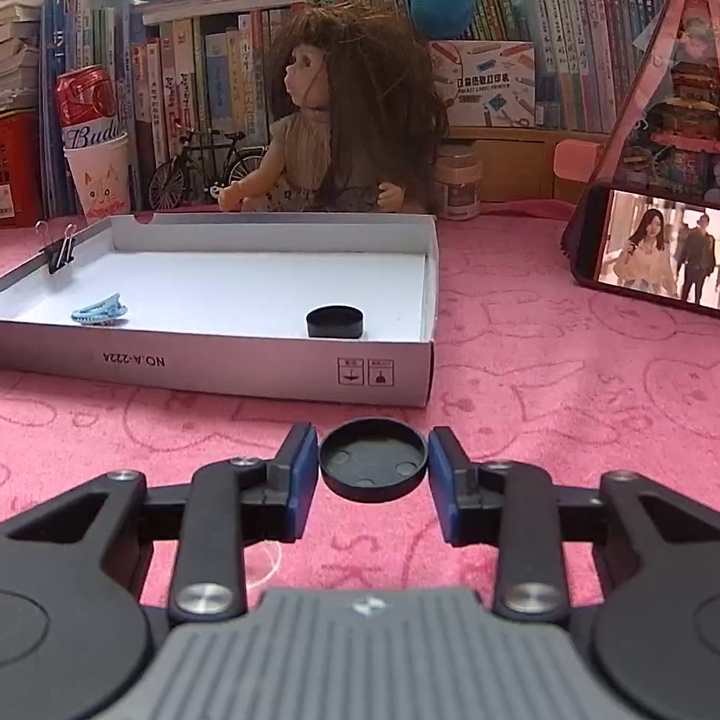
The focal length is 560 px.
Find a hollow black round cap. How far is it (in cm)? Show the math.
Position in the image: (329, 320)
Edge pixels: (307, 322), (363, 322)
Size in the image = 363 - 307 = 56 px
Actual size ≈ 3.3 cm
Depth = focal length * actual size / size in the image = 560 * 3.3 / 56 = 33.0 cm
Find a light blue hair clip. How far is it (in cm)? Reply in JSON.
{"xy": [107, 310], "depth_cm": 34.2}
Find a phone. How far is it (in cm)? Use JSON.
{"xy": [660, 249], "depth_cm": 37.6}
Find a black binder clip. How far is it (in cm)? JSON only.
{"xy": [57, 249], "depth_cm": 40.3}
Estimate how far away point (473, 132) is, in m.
0.58
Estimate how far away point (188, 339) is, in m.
0.27
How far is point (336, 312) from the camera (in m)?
0.34
